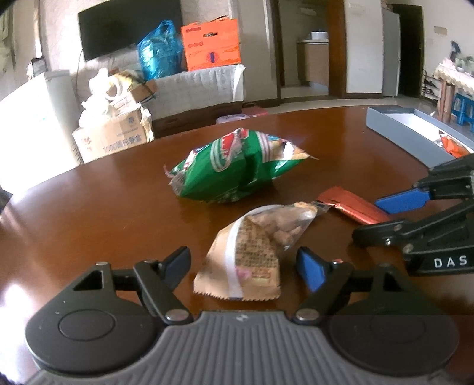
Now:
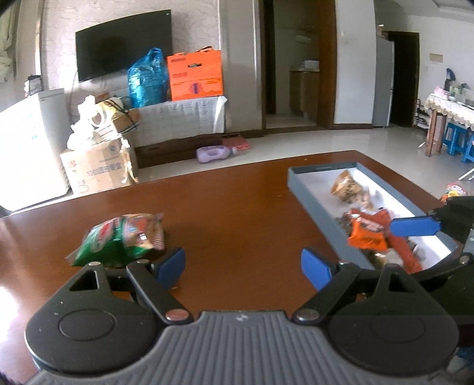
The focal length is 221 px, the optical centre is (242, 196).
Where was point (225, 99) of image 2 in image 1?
[243, 67]
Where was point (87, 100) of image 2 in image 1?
[100, 73]
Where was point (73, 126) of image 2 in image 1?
[84, 103]
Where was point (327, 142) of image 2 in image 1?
hidden
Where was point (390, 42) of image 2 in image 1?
[395, 14]
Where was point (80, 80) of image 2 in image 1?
[86, 60]
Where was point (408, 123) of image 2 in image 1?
[415, 93]
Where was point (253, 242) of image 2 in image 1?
[370, 165]
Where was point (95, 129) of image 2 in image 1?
[110, 102]
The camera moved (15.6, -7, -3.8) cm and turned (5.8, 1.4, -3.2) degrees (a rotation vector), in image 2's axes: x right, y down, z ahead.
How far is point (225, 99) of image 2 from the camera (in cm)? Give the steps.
Same point in image 1: (243, 67)
Lens distortion: too large to triangulate
Estimated depth ≈ 161.0 cm
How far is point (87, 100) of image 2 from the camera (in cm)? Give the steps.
Same point in image 1: (100, 73)
Lens distortion: too large to triangulate
Estimated depth ≈ 105.9 cm
